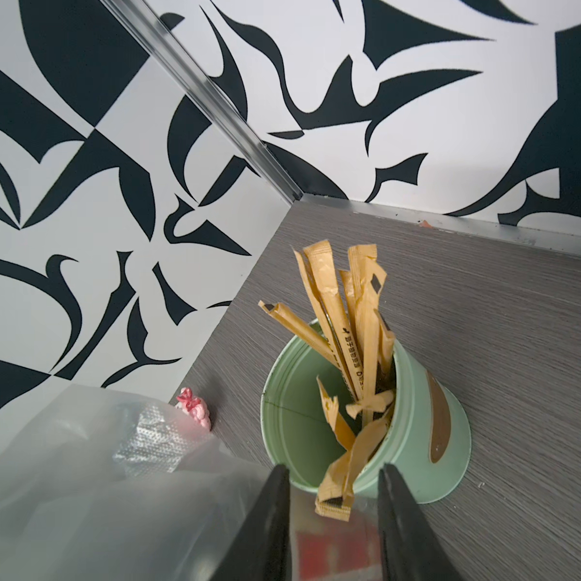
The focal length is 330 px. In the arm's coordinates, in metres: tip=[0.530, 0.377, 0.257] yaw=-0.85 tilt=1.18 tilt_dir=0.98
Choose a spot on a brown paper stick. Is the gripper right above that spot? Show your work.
Brown paper stick: at (277, 311)
Where the gripper would land: (502, 527)
Offset right in the picture ≈ -0.074 m
Offset up in the picture ≈ 0.102 m
Picture right, in the arm's axes = (cos(yaw), sin(yaw)) = (cos(-0.85), sin(-0.85)) = (0.660, -0.751)
Picture up, in the arm's axes = (-sin(yaw), cos(yaw)) = (0.751, 0.660)
Move = offset right × picture right + offset up × picture up = -0.074 × (0.660, -0.751) + 0.102 × (0.751, 0.660) = (0.028, 0.123) m
Goal = tip + move = (0.530, 0.377) + (0.028, 0.123) = (0.558, 0.500) m
Length of the move = √(0.028² + 0.123²) = 0.126 m
Lined up (within 0.02 m)? 0.126 ≥ 0.02, so no
